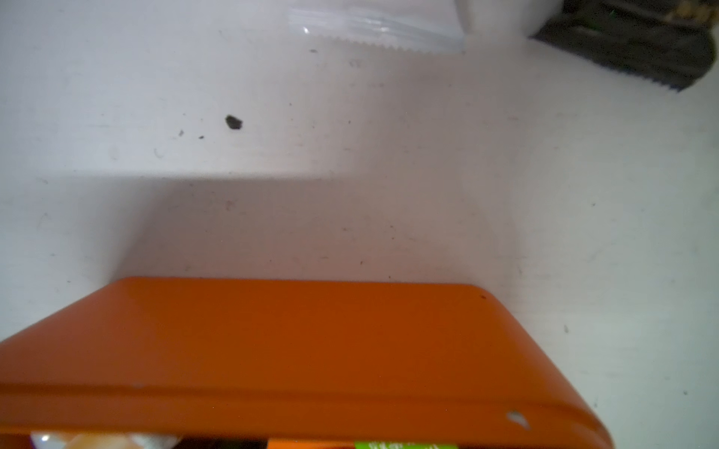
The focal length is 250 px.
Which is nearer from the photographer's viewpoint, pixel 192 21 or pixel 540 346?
pixel 192 21

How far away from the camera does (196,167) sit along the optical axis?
0.311ft

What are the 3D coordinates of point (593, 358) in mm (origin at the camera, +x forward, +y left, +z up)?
(115, -107, -58)

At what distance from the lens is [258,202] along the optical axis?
98 millimetres

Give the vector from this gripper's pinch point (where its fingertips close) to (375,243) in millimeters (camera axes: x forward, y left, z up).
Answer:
(8, -6, 43)

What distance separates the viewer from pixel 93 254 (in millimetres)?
105

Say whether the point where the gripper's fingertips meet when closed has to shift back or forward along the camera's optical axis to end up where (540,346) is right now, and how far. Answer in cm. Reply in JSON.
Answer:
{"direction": "forward", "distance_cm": 1.9}

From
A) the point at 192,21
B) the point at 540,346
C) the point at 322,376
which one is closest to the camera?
the point at 322,376

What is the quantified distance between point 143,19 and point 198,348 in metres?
0.100

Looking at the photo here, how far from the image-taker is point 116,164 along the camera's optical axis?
0.095 metres

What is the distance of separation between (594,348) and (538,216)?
0.220 ft

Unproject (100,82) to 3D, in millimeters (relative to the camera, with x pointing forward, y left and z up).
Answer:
(88, 91, 46)

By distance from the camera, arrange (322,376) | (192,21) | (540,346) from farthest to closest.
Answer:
(540,346) > (192,21) > (322,376)

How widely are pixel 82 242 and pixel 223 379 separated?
0.316ft

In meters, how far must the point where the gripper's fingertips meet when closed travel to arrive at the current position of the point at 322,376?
0.038

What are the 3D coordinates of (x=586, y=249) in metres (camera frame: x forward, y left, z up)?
(0.101, -0.092, -0.010)

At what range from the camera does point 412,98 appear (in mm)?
89

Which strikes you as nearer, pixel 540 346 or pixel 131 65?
pixel 131 65

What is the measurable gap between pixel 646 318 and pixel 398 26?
0.152 metres

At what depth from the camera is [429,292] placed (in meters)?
0.100

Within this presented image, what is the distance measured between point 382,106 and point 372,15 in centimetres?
2.6

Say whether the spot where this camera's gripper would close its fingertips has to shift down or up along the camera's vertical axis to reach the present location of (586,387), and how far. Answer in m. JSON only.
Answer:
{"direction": "down", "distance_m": 0.022}

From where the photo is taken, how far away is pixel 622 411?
0.122m

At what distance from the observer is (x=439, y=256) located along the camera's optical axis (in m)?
0.104

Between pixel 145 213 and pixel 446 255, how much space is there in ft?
0.400

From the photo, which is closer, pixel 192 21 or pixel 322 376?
pixel 322 376

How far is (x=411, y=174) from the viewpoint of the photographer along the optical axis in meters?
0.095
